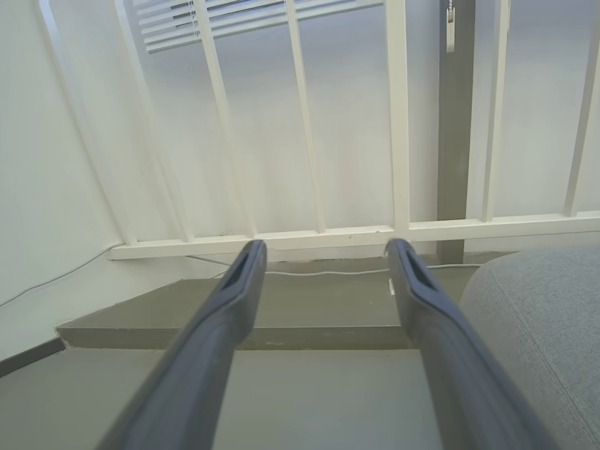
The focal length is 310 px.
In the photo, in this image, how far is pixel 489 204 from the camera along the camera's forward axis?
70.1 cm

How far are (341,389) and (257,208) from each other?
64.4 centimetres

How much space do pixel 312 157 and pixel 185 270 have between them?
0.645 metres

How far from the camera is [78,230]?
885mm

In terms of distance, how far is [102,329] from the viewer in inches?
34.99

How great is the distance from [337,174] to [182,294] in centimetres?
63.2

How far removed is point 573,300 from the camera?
1.083 ft

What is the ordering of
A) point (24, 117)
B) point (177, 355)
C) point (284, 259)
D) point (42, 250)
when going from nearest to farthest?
point (177, 355) < point (24, 117) < point (42, 250) < point (284, 259)

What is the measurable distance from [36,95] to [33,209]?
11.53 inches

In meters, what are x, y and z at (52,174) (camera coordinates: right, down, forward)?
(-0.658, -0.135, 0.819)

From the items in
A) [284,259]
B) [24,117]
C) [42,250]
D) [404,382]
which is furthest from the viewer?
[284,259]

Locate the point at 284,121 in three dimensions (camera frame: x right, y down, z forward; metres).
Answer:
(-0.048, -0.322, 0.956)

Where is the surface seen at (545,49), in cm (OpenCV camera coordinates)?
(64.9, -46.7, 75.0)

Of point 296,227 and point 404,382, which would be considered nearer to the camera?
point 404,382

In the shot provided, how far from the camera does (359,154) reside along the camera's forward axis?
954 mm

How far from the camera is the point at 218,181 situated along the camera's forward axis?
1075 mm

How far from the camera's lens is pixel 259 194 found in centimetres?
106.8

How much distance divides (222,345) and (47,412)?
977mm

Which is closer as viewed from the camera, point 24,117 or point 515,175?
point 24,117

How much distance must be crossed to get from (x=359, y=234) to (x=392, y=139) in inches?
9.78

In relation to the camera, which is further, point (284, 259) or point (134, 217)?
point (284, 259)

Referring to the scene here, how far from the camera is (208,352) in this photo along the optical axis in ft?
0.233

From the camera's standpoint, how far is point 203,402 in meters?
0.064
